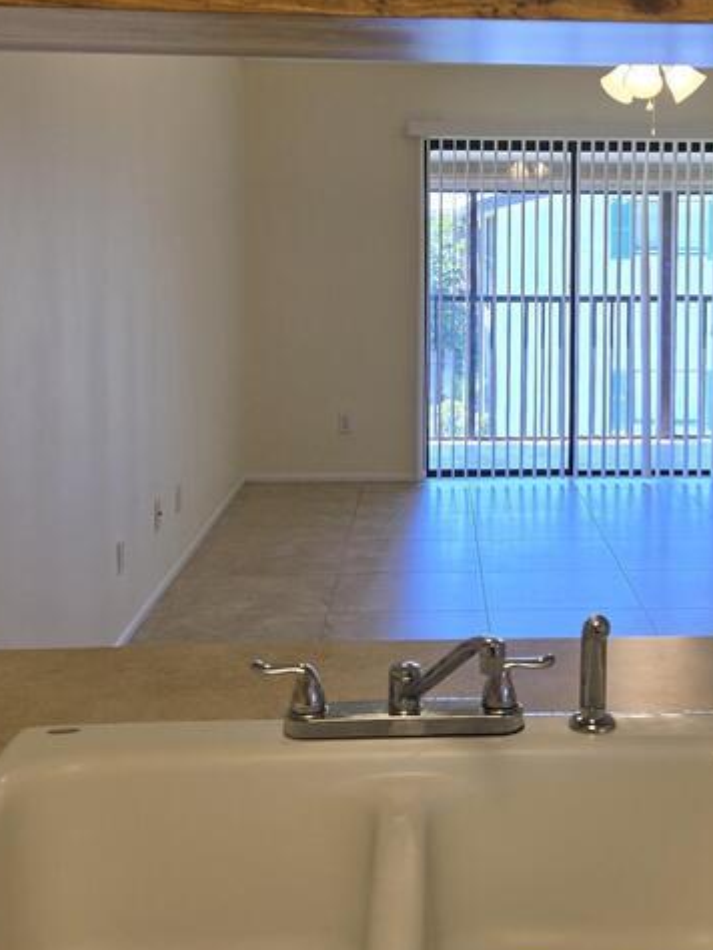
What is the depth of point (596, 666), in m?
1.481
